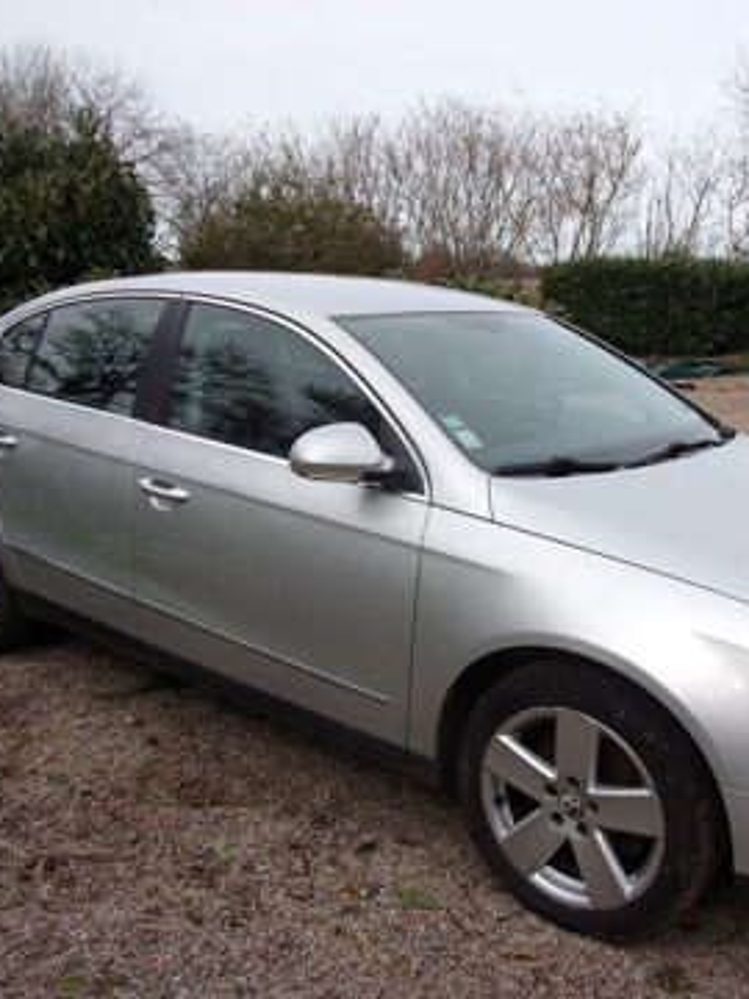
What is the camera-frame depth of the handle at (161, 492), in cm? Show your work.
Opposite edges: (137, 482), (191, 498)
True size across the line of sight ≈ 16.7 cm
Apparent size = √((191 − 137)² + (498 − 482)²) = 56 px
Focal length ≈ 920 px
Distance from the camera = focal length × true size / apparent size = 920 × 16.7 / 56 = 274.4 cm
